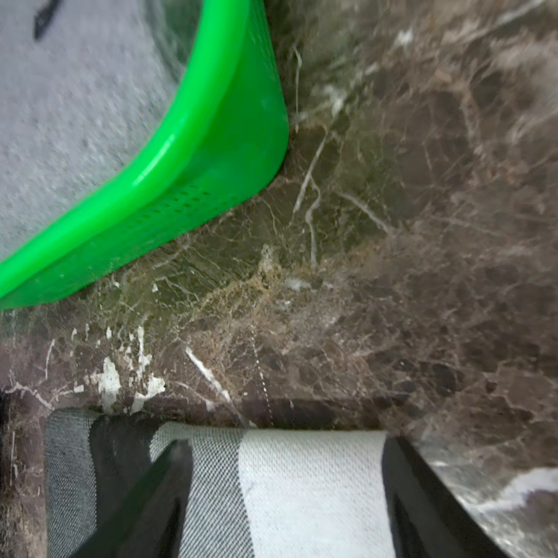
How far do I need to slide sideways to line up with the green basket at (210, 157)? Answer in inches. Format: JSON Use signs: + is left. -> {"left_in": 1.3}
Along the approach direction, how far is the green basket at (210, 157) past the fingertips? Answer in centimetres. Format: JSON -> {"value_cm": 7.9}
